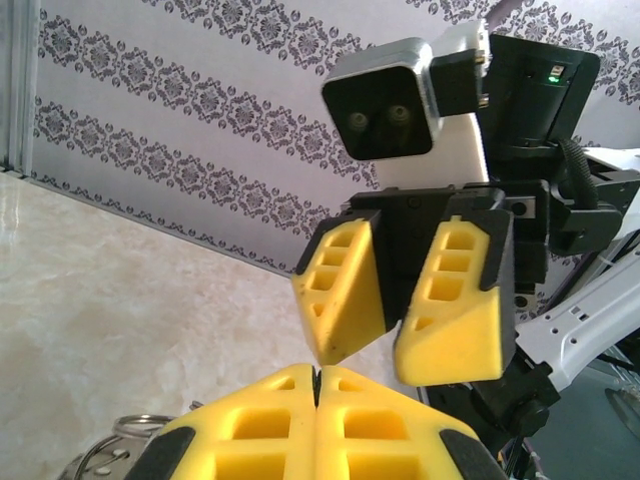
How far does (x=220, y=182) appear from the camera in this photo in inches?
27.07

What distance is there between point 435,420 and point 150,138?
69.8 centimetres

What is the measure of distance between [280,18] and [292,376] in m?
0.607

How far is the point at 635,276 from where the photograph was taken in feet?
1.282

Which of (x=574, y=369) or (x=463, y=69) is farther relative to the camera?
(x=574, y=369)

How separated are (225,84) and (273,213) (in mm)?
227

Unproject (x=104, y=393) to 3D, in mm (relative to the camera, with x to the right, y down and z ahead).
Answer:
(-203, 144, 364)

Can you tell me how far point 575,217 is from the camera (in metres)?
0.236

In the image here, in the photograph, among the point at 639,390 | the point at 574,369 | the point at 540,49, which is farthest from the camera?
the point at 639,390

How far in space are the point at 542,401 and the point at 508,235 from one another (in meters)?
0.344

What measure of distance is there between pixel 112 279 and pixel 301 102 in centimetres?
37.9

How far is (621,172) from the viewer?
0.877ft

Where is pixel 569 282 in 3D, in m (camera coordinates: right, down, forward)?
(0.449, 0.076, 0.710)

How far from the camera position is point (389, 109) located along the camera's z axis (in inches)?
6.39

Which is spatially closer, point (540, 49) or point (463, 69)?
point (463, 69)

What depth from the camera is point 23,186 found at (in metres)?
0.591

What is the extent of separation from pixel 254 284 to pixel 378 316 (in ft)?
1.461

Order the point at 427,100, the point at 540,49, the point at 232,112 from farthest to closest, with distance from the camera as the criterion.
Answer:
the point at 232,112
the point at 540,49
the point at 427,100

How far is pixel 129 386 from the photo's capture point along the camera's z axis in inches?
14.93

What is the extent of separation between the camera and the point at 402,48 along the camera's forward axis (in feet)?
0.509

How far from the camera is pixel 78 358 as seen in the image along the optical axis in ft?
1.259

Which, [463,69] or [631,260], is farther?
[631,260]

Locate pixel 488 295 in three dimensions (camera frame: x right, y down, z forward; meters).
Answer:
(0.052, 0.017, 0.123)
